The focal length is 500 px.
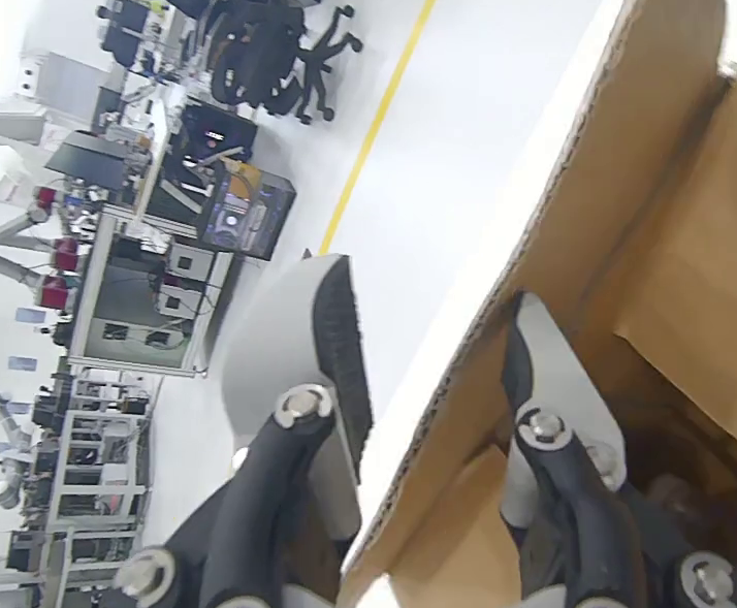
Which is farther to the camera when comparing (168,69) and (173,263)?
(168,69)

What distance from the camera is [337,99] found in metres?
2.692

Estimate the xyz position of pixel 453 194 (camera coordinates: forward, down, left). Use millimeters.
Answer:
(1627, -364, -283)

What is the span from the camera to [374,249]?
2.004 m

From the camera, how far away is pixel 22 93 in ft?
20.328

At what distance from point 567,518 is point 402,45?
2430mm

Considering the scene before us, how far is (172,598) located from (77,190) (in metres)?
3.934

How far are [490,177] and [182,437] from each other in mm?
3343

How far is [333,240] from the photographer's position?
7.687ft

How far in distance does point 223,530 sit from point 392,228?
6.131 ft

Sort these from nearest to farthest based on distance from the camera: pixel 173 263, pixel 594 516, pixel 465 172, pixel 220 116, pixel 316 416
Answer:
pixel 594 516
pixel 316 416
pixel 465 172
pixel 173 263
pixel 220 116

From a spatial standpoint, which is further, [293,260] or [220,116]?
[220,116]

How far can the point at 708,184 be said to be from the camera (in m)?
0.178

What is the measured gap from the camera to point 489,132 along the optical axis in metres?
1.540

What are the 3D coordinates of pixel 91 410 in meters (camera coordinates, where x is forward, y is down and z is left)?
(5.268, 1.081, 2.810)

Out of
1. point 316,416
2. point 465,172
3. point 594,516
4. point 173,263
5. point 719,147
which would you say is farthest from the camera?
point 173,263

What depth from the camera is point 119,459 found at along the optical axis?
486.2 centimetres

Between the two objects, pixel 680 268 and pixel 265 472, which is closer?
pixel 265 472

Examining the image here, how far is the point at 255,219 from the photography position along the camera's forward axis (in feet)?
9.699

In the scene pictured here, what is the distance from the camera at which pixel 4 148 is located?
6.335m

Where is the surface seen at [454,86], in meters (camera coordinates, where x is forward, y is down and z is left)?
(1.775, -0.796, -0.313)

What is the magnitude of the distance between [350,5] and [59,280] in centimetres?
270.7

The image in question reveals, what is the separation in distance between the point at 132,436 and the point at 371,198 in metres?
4.027
